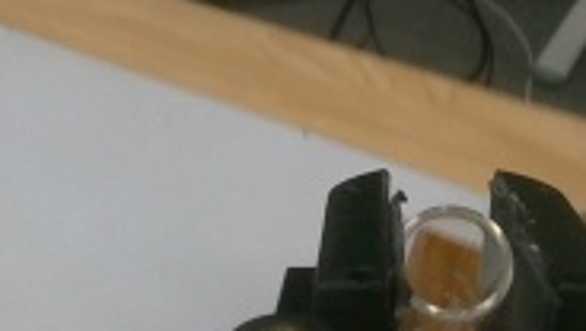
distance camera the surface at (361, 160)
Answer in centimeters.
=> approximately 32.3 cm
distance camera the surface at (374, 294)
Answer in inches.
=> approximately 2.6 in
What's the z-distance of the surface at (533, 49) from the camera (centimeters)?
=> approximately 145.3 cm
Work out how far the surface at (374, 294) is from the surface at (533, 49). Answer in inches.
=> approximately 59.2 in
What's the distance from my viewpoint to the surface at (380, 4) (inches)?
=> approximately 63.4 in
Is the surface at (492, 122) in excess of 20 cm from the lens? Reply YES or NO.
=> YES
